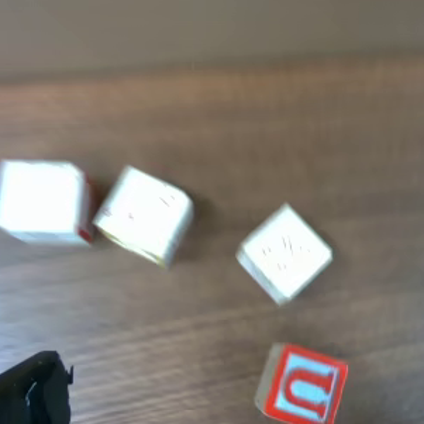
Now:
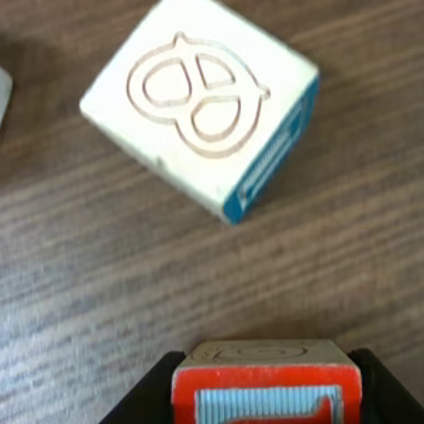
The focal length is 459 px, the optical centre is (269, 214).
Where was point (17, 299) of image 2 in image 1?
[174, 317]
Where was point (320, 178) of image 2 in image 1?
[320, 292]
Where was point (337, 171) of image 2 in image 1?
[328, 290]
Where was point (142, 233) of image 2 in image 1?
[237, 299]
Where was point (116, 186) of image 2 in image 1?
[229, 275]
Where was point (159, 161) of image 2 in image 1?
[271, 277]
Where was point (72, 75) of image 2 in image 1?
[219, 219]
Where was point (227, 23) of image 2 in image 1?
[305, 232]
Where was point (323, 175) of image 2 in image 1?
[321, 291]
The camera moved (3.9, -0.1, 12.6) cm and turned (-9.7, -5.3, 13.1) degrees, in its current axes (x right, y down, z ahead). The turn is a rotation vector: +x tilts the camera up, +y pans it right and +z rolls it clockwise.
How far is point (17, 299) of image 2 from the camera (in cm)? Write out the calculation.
In image 1: (174, 317)
Lens distortion: small
With the camera's turn undone = (174, 317) rotated by (9.7, 5.3, -13.1) degrees = (235, 251)
Shift in x = 235 - 17 = 218 px
Pixels from centre = 235 - 269 = -34 px
Depth = (focal length * move right - pixels from centre * move ahead) / shift = (459 * 3.9 - (-34) * 12.6) / 218 = (1790.1 - (-428.4)) / 218 = 2218.5 / 218 = 10.2 cm
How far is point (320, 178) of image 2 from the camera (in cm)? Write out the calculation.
In image 1: (320, 292)
Lens distortion: small
With the camera's turn undone = (320, 292) rotated by (9.7, 5.3, -13.1) degrees = (370, 196)
Shift in x = 370 - 320 = 50 px
Pixels from centre = 370 - 269 = 101 px
Depth = (focal length * move right - pixels from centre * move ahead) / shift = (459 * 3.9 - 101 * 12.6) / 50 = (1790.1 - 1272.6) / 50 = 517.5 / 50 = 10.3 cm
